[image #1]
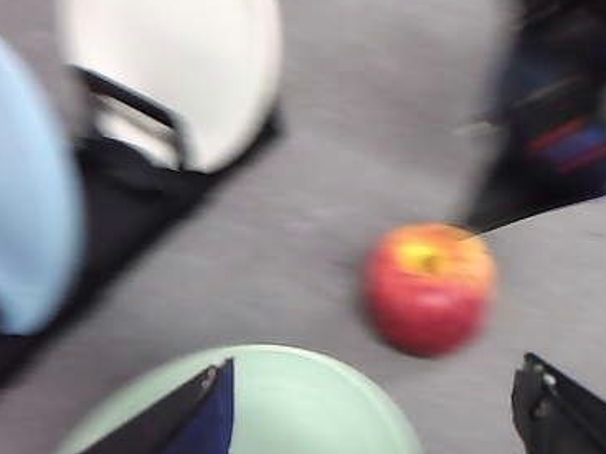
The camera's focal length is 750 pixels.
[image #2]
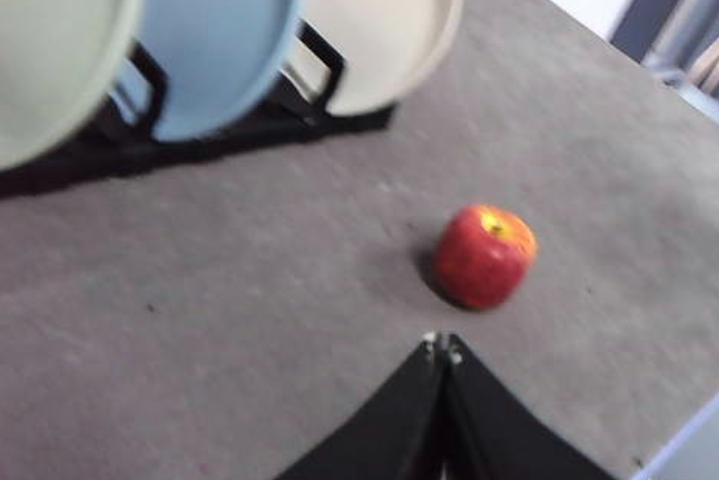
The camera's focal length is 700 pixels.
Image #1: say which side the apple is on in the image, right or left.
right
